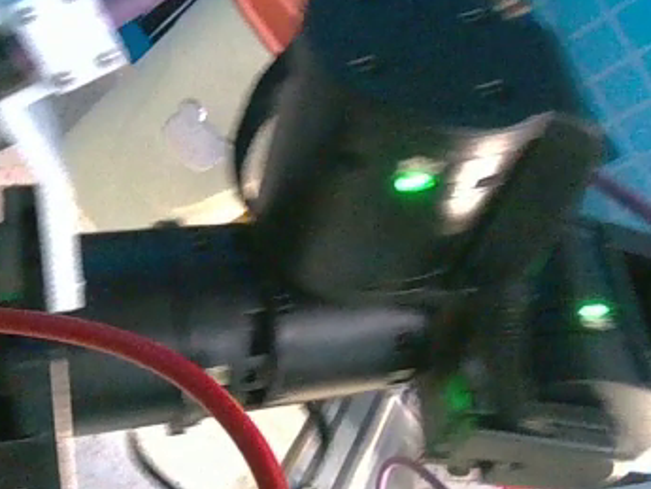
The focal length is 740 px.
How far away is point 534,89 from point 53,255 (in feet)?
0.36

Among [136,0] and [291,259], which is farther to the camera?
[291,259]

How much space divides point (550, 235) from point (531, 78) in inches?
1.54

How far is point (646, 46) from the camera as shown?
1.894 ft

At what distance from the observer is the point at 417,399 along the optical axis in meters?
0.23

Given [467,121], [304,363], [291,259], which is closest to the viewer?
[467,121]

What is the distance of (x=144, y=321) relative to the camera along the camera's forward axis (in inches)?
7.16

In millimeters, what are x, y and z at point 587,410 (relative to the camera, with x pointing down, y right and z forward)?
(46, 72, 205)

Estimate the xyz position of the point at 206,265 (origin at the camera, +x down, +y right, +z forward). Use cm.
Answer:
(0.6, -3.2, 19.3)

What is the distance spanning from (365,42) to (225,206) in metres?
0.35

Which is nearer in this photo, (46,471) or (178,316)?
(46,471)

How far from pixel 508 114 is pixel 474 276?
0.05 metres

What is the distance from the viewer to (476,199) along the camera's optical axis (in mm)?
162

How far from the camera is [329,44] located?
15.1cm

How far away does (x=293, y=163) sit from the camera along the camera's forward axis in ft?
0.54

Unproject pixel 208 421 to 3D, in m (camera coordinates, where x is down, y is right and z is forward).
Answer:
(0.130, -0.086, 0.531)

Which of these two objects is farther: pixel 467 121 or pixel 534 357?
pixel 534 357

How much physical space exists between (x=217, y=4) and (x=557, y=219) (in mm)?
308

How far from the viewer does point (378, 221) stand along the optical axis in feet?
0.53

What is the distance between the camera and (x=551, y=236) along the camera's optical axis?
7.02 inches

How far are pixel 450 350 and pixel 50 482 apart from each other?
0.367 feet

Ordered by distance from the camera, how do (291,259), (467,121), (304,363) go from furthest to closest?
(304,363) → (291,259) → (467,121)

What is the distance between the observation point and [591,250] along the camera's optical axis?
0.779 feet
